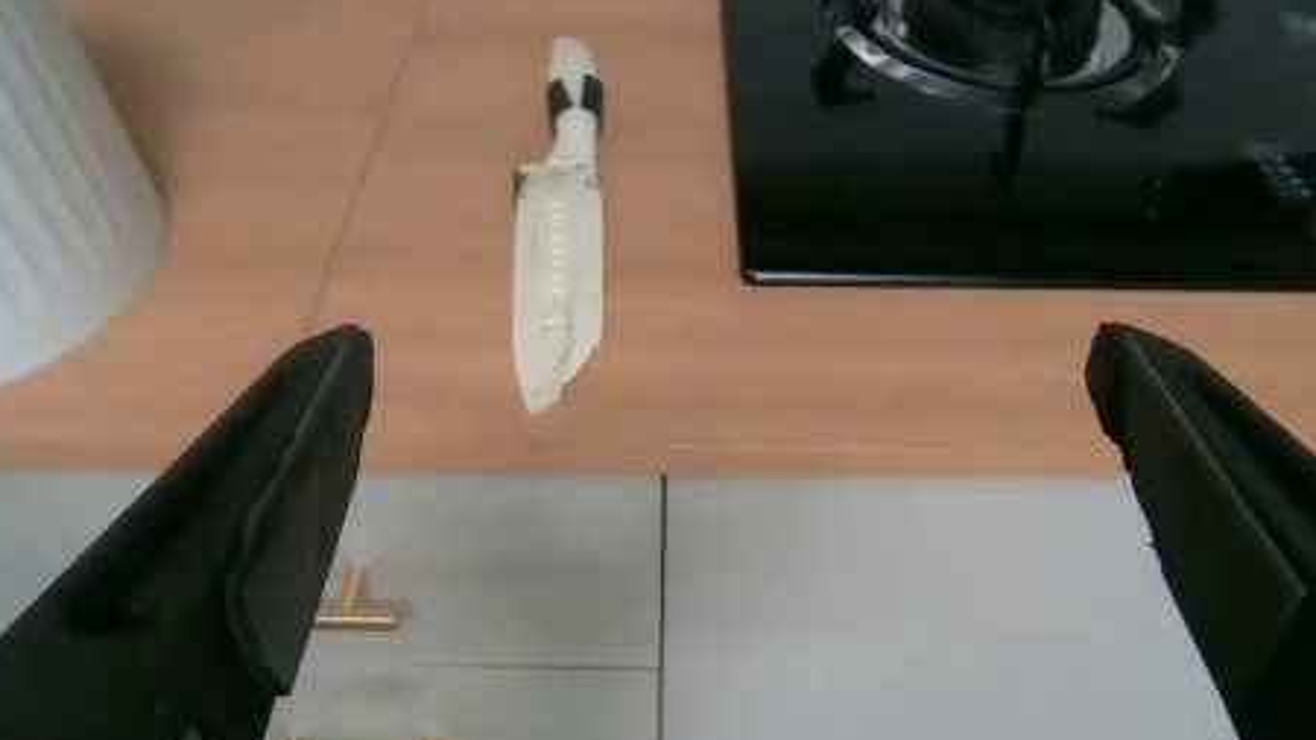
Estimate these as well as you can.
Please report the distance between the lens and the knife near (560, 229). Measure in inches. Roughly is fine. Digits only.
18
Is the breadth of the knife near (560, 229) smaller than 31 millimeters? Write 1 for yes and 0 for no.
0
